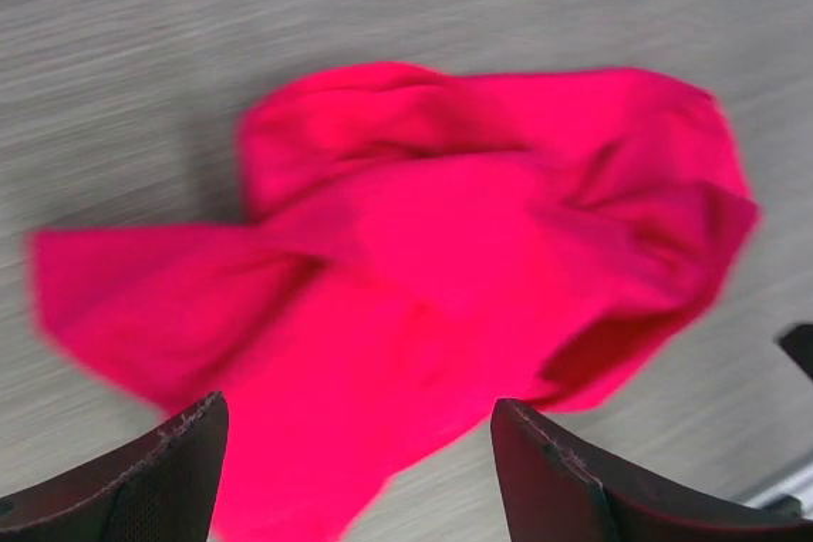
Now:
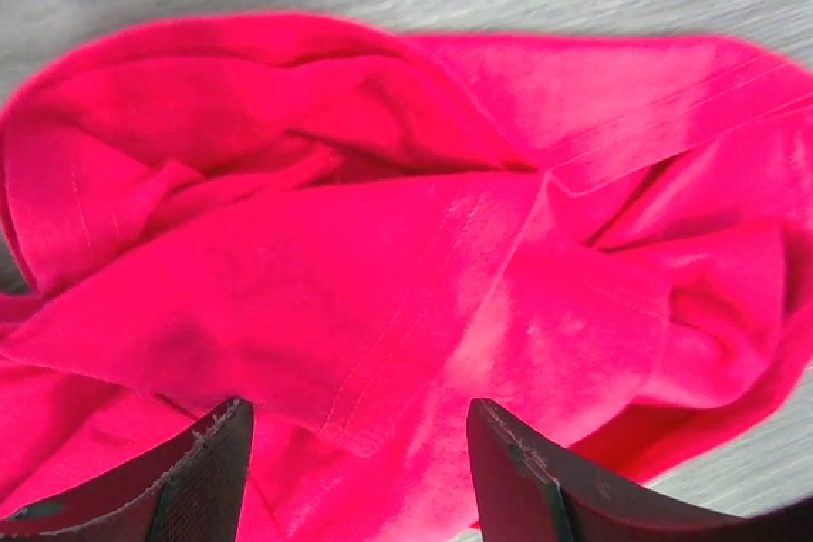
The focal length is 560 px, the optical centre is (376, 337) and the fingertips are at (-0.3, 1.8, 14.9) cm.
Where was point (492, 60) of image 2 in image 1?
[501, 86]
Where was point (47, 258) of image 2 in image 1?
[255, 205]
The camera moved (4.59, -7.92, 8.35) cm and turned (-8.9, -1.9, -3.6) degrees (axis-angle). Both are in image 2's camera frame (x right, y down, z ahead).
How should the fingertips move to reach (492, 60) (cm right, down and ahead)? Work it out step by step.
In image 1: (501, 86)
Lens distortion: small
With the camera's turn undone = (501, 86) rotated by (8.9, 1.9, 3.6) degrees = (553, -20)
Disparity in y = -20 - 60 = -80 px
Pixels from centre = -20 - 337 = -357 px
Depth = (focal length * move down - pixels from centre * move ahead) / disparity = (560 * (-7.92) - (-357) * 8.35) / (-80) = (-4435.2 - (-2980.95)) / (-80) = -1454.25 / (-80) = 18.2 cm
Right of the camera = (x - centre x) * depth / focal length = (492 - 376) * 18.2 / 560 = 3.8 cm
Down from the camera = (y - centre y) * depth / focal length = (60 - 337) * 18.2 / 560 = -9.0 cm
From the fingertips = (right, down, depth) - fingertips = (3.8, -9.0, 18.2) - (-0.3, 1.8, 14.9) = (4.1, -10.8, 3.3) cm
Would closing now pinch that exact spot? no
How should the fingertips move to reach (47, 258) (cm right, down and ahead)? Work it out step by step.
In image 1: (255, 205)
Lens distortion: small
With the camera's turn undone = (255, 205) rotated by (8.9, 1.9, 3.6) degrees = (280, 103)
Disparity in x = 280 - 47 = 233 px
Pixels from centre = 280 - 376 = -96 px
Depth = (focal length * move right - pixels from centre * move ahead) / disparity = (560 * 4.59 - (-96) * 8.35) / 233 = (2570.4 - (-801.6)) / 233 = 3372 / 233 = 14.5 cm
Right of the camera = (x - centre x) * depth / focal length = (47 - 376) * 14.5 / 560 = -8.5 cm
Down from the camera = (y - centre y) * depth / focal length = (258 - 337) * 14.5 / 560 = -2.0 cm
From the fingertips = (right, down, depth) - fingertips = (-8.5, -2.0, 14.5) - (-0.3, 1.8, 14.9) = (-8.2, -3.8, -0.4) cm
Would closing now pinch that exact spot? no
